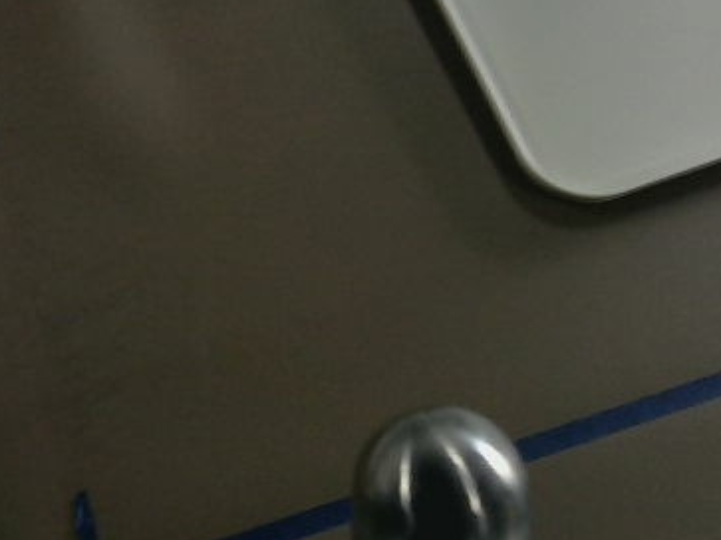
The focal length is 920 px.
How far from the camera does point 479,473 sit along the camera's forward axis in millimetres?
220

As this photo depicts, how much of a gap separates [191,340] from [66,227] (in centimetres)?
7.7

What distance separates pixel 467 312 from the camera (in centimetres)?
40.2

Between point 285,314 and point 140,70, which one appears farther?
point 140,70

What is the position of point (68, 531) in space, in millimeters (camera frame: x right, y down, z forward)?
(-114, 102, 361)

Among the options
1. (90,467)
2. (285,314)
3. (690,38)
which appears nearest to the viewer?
(90,467)

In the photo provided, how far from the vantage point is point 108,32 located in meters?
0.444

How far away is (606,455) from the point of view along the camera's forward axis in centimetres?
38.2

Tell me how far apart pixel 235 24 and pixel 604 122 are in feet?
0.603

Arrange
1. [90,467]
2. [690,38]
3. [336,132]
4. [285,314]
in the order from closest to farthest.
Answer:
1. [90,467]
2. [285,314]
3. [336,132]
4. [690,38]

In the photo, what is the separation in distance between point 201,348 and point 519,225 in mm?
152

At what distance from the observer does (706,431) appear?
388 mm

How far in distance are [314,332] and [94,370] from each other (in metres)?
0.093

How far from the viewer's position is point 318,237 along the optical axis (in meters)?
0.411

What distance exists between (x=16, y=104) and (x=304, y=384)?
18.8cm

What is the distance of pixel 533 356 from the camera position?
0.396 m

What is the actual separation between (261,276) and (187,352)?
0.045 m

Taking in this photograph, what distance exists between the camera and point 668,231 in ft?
1.382

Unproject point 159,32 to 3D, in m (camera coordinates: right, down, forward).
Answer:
(-0.096, -0.114, 0.446)

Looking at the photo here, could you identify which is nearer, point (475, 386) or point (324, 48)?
point (475, 386)

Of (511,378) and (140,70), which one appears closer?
(511,378)

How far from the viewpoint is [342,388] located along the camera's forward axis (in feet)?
1.268

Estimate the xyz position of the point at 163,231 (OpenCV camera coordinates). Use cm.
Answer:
(-8.7, -1.7, 40.8)
